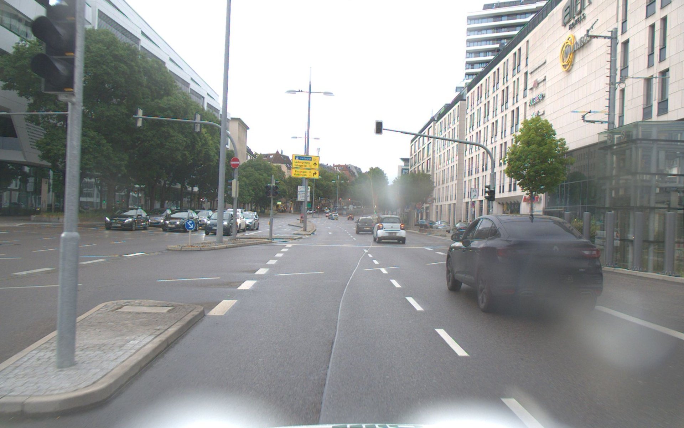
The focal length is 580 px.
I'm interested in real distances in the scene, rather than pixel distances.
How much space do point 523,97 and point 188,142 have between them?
36.8m

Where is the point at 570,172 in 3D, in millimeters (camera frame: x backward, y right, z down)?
(-35676, 13842, -2268)

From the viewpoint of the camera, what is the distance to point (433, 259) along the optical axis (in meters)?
20.3

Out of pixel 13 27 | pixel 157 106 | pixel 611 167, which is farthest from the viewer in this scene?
pixel 157 106

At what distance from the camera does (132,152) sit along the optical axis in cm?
5947

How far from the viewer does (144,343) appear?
21.0ft

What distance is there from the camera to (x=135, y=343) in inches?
255

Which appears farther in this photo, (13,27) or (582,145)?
(582,145)

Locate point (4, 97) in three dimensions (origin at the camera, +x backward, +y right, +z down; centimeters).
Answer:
(-4798, -2865, -897)

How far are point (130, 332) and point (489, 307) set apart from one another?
5.40m

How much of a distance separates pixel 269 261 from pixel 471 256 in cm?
927

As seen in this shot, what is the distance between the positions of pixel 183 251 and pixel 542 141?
2352 cm

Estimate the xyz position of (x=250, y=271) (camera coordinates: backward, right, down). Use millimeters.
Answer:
(-15460, -2616, 1564)

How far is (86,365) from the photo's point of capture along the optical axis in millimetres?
5516

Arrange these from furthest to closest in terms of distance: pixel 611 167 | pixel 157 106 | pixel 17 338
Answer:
1. pixel 157 106
2. pixel 611 167
3. pixel 17 338

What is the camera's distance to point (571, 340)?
766 cm

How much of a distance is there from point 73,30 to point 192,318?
4236 millimetres

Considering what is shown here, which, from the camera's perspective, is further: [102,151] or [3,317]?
[102,151]

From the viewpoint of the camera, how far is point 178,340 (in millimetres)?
6923

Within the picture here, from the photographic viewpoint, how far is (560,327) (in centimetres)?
835

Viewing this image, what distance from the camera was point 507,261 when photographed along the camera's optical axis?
27.8ft

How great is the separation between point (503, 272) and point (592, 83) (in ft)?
140

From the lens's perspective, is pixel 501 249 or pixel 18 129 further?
pixel 18 129
